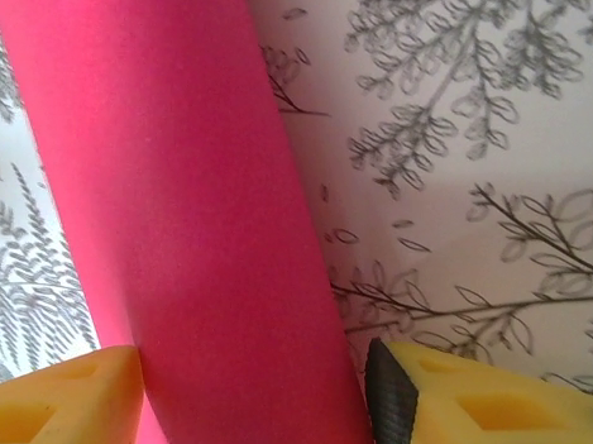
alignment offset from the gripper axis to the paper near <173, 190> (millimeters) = left: 13, then up: 38
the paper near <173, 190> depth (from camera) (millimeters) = 74
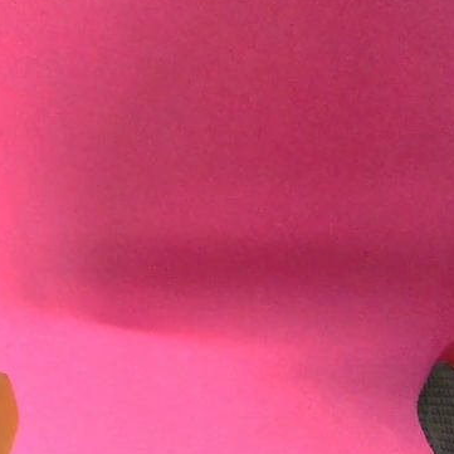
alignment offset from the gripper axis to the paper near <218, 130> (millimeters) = left: 2, then up: 46
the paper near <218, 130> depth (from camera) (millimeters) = 89
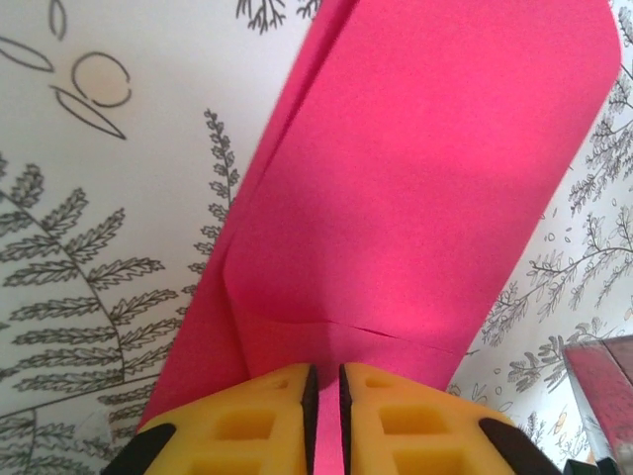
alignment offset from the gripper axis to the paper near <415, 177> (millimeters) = right: 21, then up: 44
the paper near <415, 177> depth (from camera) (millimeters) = 93
